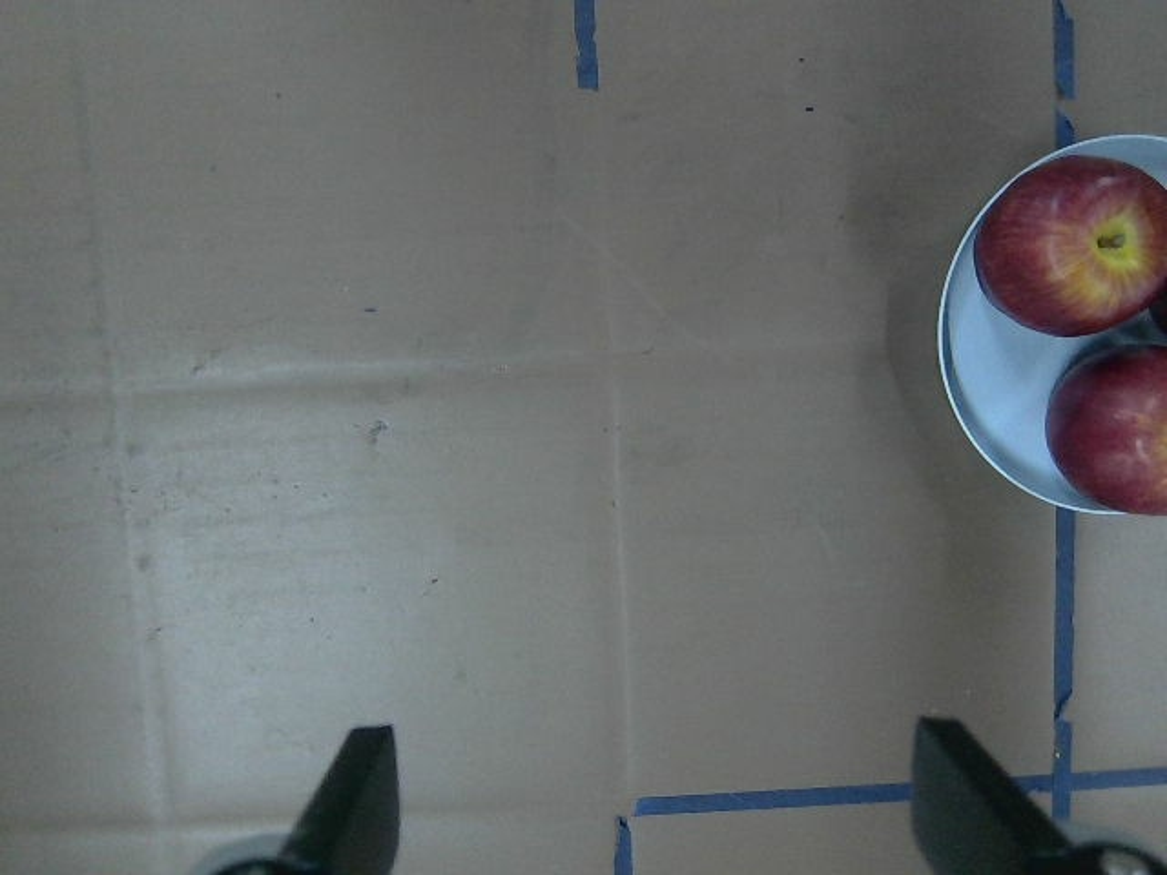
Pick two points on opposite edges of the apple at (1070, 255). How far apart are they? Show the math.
Real span ≈ 7.8 cm
Endpoints: (1070, 155), (1070, 336)
Span in pixels = 336 − 155 = 181 px
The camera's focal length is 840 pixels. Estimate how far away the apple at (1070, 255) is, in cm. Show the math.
Depth = focal length × real span ÷ span in pixels = 840 × 7.8 ÷ 181 = 36.2 cm
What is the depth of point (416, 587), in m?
0.434
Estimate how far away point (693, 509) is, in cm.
43.2
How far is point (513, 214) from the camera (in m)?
0.417
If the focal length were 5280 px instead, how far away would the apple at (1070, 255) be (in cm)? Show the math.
Depth = focal length × real span ÷ span in pixels = 5280 × 7.8 ÷ 181 = 227.5 cm
